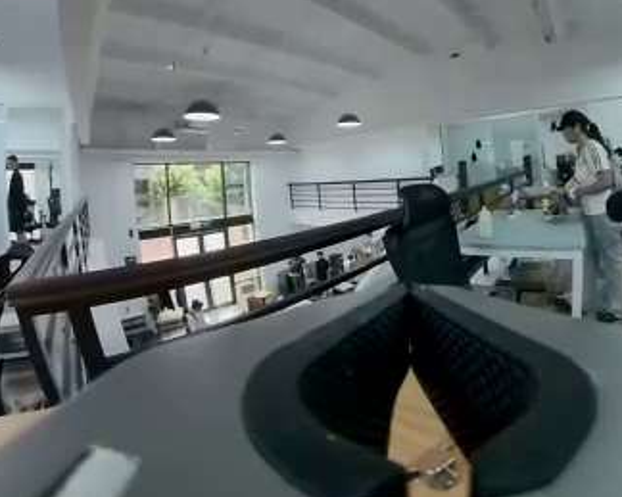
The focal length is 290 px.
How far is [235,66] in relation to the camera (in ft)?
17.161

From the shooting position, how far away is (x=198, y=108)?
387.4cm

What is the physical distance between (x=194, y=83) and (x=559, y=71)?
751.4 centimetres

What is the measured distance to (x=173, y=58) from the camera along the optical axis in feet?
15.080

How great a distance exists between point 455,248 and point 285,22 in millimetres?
4568

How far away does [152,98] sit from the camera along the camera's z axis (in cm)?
613.3

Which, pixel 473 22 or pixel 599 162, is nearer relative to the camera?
pixel 599 162

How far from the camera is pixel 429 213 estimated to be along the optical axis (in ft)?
3.858

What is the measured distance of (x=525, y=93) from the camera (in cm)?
374.9

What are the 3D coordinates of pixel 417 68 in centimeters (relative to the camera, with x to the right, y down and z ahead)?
(218.8, -392.1, 519.6)

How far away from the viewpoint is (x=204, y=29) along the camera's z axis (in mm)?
3699

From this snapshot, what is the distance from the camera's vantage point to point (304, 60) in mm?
5017

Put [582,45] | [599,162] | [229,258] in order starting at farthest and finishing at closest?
1. [582,45]
2. [599,162]
3. [229,258]

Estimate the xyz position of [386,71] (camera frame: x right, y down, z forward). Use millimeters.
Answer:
(1594, -4075, 5737)

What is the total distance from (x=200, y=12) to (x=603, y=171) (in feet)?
17.242

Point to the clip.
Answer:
(434, 473)

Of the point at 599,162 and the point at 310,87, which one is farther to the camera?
the point at 310,87

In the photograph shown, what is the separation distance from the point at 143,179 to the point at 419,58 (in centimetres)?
736.9
